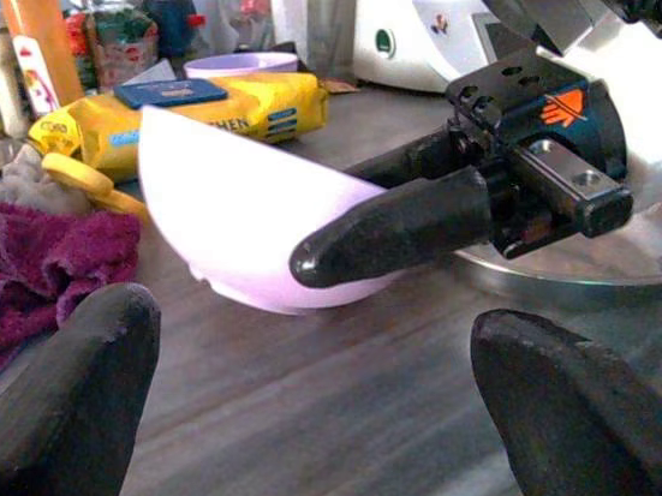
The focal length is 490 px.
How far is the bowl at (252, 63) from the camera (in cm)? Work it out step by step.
Physical size ≈ 13.3 cm
Endpoints: (184, 68), (297, 60)
Apparent size = √((297 - 184)² + (68 - 60)²) = 113 px
Distance from the camera = focal length · physical size / apparent size = 490 · 13.3 / 113 = 57.7 cm
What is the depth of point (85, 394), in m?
0.066
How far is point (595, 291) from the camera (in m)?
0.205
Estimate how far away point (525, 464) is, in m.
0.081
